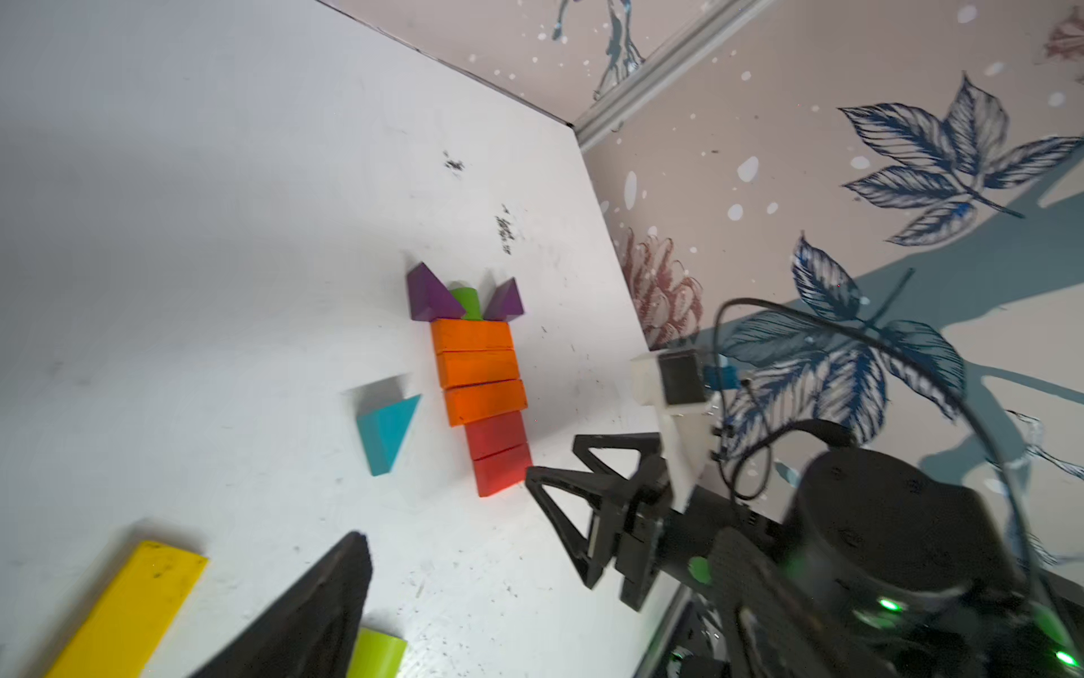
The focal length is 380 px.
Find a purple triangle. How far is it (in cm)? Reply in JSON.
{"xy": [435, 304], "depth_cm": 32.8}
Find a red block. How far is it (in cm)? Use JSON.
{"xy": [502, 469], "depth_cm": 34.5}
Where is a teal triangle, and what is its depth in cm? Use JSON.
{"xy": [385, 425], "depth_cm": 26.3}
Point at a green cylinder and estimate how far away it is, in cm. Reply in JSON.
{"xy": [378, 651], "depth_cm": 23.2}
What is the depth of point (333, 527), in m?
0.25
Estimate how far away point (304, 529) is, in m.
0.24
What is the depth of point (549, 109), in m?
0.70
